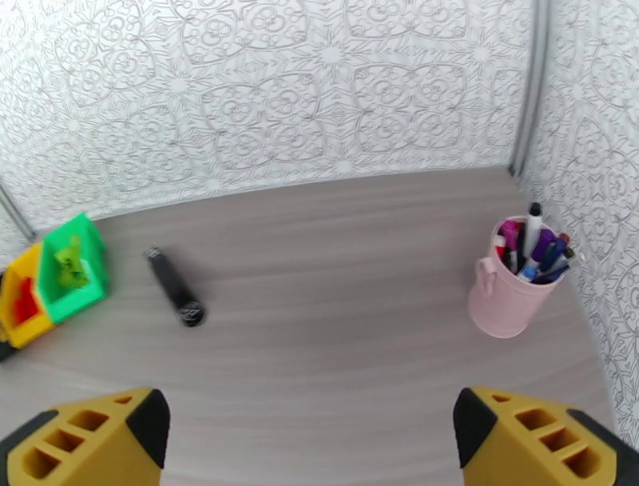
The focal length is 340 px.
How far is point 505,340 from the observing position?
35.0 cm

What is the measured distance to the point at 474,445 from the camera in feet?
0.25

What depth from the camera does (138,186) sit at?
0.60 m

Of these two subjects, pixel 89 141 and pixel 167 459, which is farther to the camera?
pixel 89 141

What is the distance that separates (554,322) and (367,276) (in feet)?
0.89

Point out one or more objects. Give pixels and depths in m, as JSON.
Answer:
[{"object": "wood-grain table", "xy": [335, 264], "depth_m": 0.462}]

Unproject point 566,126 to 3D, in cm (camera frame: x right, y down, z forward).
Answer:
(41.7, -20.1, 41.2)

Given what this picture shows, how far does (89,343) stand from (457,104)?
28.30 inches

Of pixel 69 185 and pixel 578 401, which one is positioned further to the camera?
pixel 69 185

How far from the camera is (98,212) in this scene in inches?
24.79

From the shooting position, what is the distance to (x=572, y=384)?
0.29 m

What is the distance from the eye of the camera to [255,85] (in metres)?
0.48

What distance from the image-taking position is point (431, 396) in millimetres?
324

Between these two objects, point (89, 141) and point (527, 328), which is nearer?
point (527, 328)

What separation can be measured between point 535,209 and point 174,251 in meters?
0.51

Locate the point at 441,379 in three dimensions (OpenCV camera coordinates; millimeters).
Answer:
(137, 147, 335)

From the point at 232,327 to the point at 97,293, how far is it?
238mm

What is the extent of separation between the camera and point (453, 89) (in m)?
0.48
